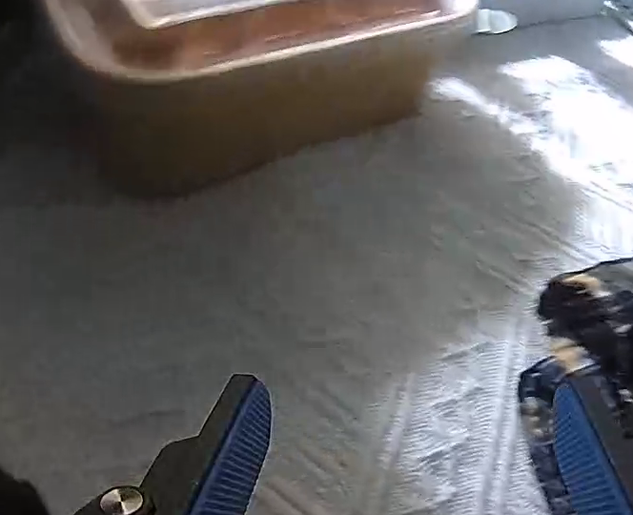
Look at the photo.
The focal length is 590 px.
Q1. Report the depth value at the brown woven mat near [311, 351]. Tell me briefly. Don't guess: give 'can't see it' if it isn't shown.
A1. can't see it

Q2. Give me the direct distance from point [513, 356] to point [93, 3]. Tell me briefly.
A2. The Euclidean distance from point [513, 356] to point [93, 3] measures 17.3 cm.

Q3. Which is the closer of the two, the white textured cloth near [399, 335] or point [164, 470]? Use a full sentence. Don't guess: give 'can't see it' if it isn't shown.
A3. Comparing how far the white textured cloth near [399, 335] and point [164, 470] are from the camera, the nearer is point [164, 470].

